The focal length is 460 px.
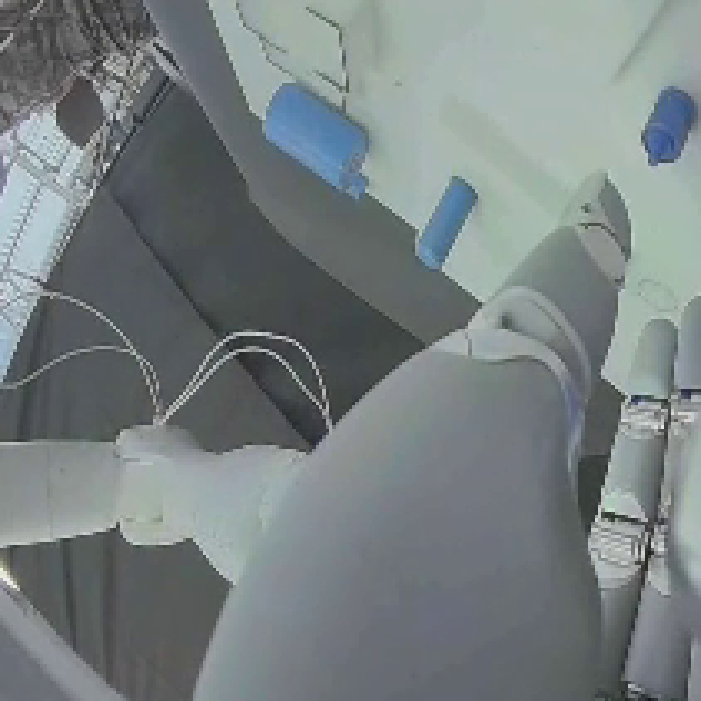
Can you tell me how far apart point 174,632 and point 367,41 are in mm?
1386

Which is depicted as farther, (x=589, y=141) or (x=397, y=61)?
(x=397, y=61)

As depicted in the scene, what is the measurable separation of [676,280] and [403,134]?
0.16 meters

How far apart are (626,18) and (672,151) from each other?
34 mm

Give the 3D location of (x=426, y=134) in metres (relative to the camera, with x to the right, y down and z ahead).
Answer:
(0.036, -0.093, 0.234)

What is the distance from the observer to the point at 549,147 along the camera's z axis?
16.6 centimetres

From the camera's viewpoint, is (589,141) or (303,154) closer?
(589,141)

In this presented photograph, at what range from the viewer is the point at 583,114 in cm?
13.9

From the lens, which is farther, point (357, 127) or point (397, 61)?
point (357, 127)

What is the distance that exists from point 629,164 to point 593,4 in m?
0.05

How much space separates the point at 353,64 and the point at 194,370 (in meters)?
1.36

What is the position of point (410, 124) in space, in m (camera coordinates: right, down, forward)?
(0.027, -0.099, 0.239)

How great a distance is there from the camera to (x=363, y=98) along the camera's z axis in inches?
10.03

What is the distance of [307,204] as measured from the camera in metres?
0.57

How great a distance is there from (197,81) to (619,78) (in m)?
0.42

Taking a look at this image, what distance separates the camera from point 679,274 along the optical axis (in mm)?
152

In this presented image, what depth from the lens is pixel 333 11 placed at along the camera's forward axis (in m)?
0.17

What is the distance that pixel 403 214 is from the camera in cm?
35.8

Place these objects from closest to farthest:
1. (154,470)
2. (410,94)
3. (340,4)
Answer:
(340,4)
(410,94)
(154,470)

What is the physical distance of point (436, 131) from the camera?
0.731 ft

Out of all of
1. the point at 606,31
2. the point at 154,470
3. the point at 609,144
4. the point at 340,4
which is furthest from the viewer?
the point at 154,470

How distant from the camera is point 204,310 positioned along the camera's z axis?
4.903 ft

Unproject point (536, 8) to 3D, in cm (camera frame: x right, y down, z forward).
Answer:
(4.9, -8.8, 12.0)
